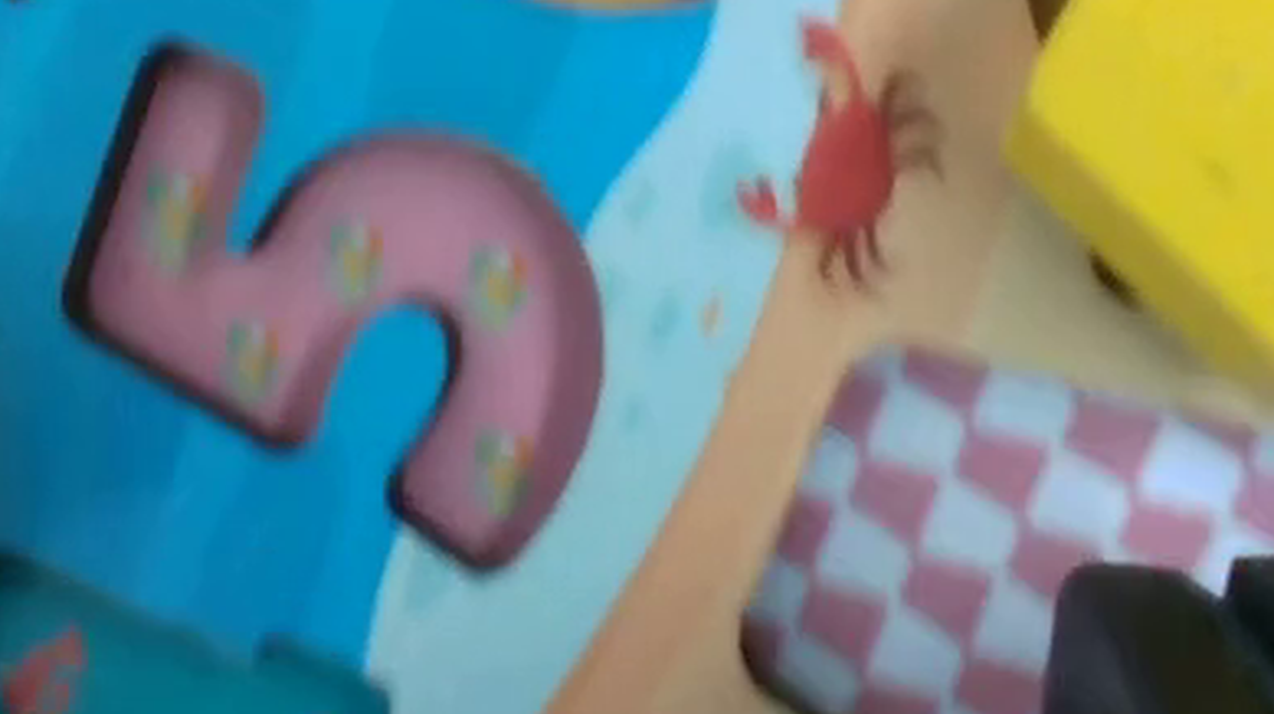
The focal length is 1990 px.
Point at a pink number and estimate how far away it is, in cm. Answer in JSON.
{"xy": [411, 217], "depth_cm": 12.1}
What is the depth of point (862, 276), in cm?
11.4
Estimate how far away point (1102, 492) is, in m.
0.114
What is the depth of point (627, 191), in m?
0.117
